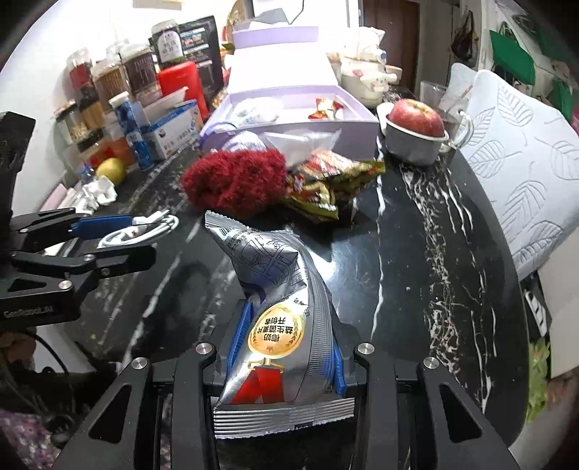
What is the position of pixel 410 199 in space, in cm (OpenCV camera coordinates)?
(14.0, -5.3, 21.8)

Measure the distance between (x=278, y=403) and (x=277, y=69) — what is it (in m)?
0.534

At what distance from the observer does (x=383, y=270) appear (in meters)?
0.169

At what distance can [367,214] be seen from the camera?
20.8cm

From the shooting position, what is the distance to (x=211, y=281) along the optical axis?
0.581 ft

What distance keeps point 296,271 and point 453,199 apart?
0.250 meters

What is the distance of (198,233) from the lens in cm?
21.1

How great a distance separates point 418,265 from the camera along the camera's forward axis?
0.169 metres

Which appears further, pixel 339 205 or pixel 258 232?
pixel 339 205

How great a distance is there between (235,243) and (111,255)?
8.0 centimetres

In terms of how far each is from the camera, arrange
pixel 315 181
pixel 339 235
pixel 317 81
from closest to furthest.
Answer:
pixel 315 181, pixel 339 235, pixel 317 81

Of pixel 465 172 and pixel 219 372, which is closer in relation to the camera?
pixel 219 372

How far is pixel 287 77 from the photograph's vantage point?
36.2 cm

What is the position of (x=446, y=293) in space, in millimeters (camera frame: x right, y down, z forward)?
(136, 40, 149)

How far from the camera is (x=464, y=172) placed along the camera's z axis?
25.2 centimetres

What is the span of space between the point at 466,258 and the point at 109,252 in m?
0.290

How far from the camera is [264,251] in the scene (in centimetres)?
10.2

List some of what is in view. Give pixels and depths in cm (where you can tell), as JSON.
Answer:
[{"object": "silver snack packet", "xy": [278, 307], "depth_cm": 8.4}, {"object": "leaf-patterned cushion", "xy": [525, 163]}, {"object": "blue-white carton", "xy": [169, 127], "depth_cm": 30.6}, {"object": "grey bowl", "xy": [415, 137], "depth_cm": 21.1}]
